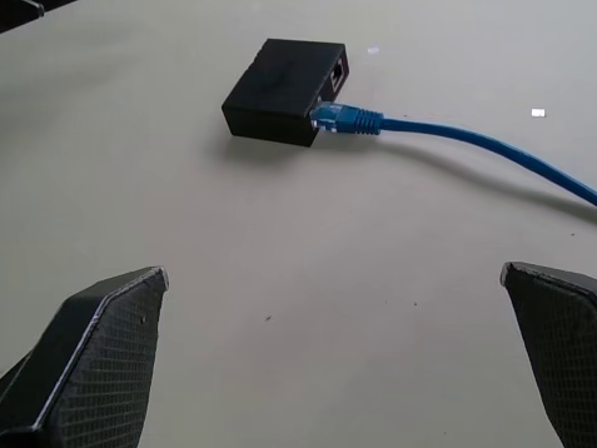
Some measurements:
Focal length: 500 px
Question: Can you tell how far pixel [338, 65] is from the camera?
Answer: About 23.6 cm.

Question: Less than 8.6 cm from the camera: is that where pixel [98, 421] is? (Y/N)
Answer: Y.

Question: Figure out whether pixel [248, 86] or pixel [364, 446] is nearer the camera.
Answer: Pixel [364, 446].

Question: how far pixel [338, 65] from pixel [364, 446]
Answer: About 16.9 cm.

Question: Tell me the distance from the viewpoint to pixel [573, 230].
Answer: About 16.7 cm.

Question: How much distance lies between pixel [573, 230] and pixel [98, 421], point to point?
Answer: About 15.9 cm.

